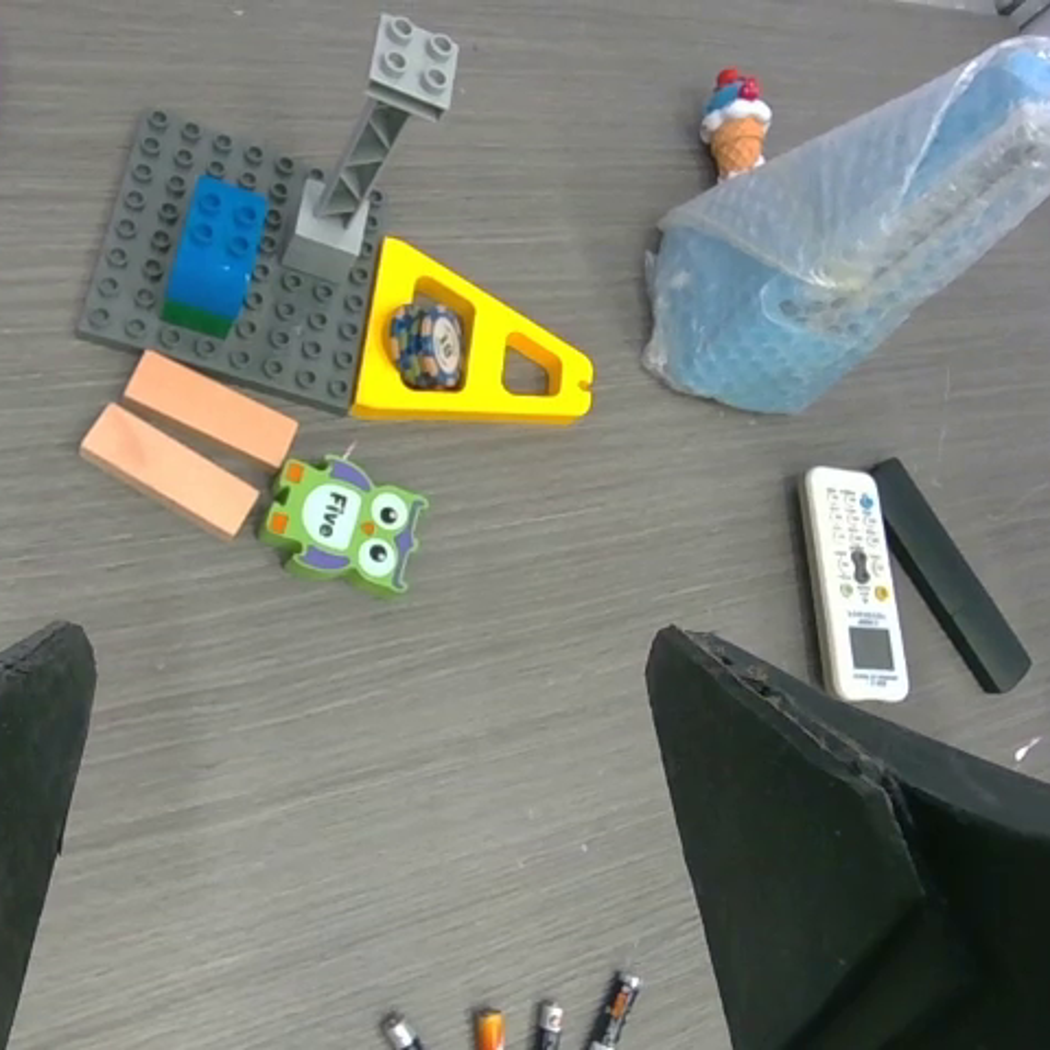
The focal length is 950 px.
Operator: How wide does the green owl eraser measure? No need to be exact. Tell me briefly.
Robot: Somewhere near 7 centimeters.
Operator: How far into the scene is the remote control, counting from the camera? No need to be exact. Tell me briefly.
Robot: Looks like 52 centimeters.
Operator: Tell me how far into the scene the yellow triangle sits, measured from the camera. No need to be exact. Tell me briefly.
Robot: Approximately 48 centimeters.
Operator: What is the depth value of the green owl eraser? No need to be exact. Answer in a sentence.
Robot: I'd estimate 42 centimeters.
